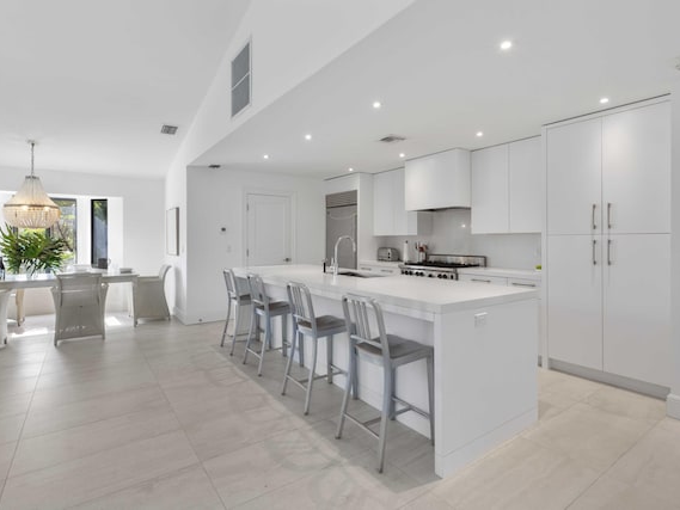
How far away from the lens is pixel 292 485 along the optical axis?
1.93 meters

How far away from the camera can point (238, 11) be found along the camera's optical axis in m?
3.44

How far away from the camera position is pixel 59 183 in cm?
652

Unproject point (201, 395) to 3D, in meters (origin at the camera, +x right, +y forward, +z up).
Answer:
(-1.12, 3.02, -1.14)

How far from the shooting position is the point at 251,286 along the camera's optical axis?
3.70m

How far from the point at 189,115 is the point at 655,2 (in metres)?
4.71

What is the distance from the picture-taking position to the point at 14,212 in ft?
15.6

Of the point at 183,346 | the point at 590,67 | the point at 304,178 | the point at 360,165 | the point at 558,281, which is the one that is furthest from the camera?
the point at 304,178

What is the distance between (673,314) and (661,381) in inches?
25.3

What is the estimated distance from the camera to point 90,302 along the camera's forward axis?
4.70 metres

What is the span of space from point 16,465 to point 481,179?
4.81 m

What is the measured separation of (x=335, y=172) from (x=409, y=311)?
436 centimetres

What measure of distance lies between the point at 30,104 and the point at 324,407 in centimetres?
443

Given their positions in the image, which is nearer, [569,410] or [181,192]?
[569,410]

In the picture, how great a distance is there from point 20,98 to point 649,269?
610 cm

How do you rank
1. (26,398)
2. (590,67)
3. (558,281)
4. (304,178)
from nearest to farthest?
1. (590,67)
2. (26,398)
3. (558,281)
4. (304,178)

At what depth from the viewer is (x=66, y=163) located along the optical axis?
6.07 meters

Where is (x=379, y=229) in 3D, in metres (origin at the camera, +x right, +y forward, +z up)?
(0.63, 6.07, 0.40)

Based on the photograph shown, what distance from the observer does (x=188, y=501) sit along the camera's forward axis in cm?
180

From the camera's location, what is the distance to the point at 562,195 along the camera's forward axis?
3.52 meters

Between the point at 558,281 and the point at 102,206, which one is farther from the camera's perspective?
the point at 102,206

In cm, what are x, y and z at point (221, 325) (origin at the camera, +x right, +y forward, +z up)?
(-172, 544, -102)
